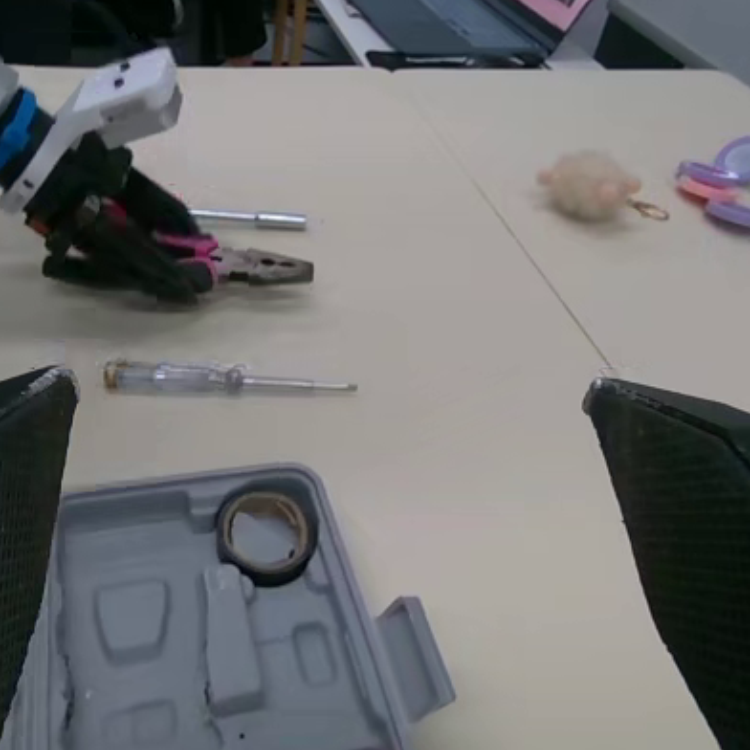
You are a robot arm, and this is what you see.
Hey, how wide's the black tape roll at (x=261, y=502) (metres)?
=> Around 0.04 m
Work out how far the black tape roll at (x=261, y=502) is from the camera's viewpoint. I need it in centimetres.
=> Around 32 cm
